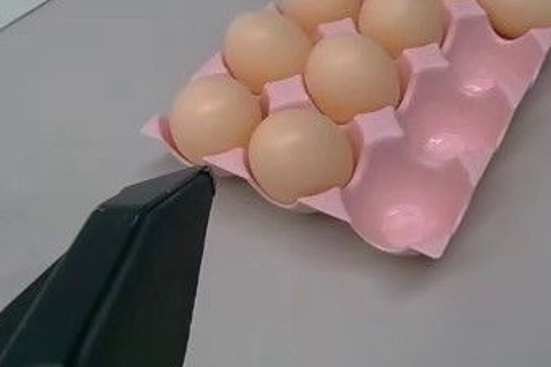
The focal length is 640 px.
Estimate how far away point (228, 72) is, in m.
0.287
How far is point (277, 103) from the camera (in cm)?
26.9
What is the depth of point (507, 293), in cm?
24.0
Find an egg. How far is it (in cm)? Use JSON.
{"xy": [303, 158], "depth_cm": 23.6}
